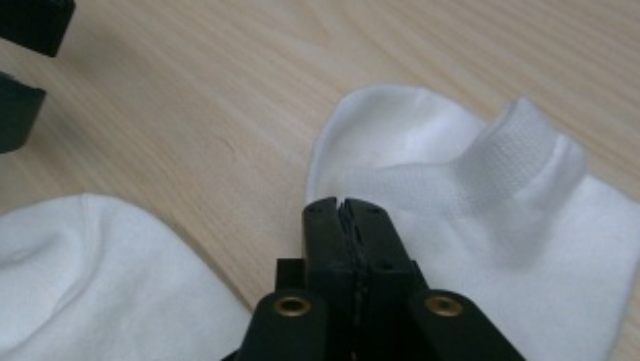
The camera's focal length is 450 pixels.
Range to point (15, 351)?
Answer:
About 105 millimetres from the camera.
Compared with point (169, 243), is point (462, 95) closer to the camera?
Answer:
No.
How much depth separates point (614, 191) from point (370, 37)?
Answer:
Close to 55 millimetres.
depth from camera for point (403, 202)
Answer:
107 millimetres.
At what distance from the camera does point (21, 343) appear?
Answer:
107 millimetres or so.
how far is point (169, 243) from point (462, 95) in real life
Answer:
Around 116 millimetres, point to point.
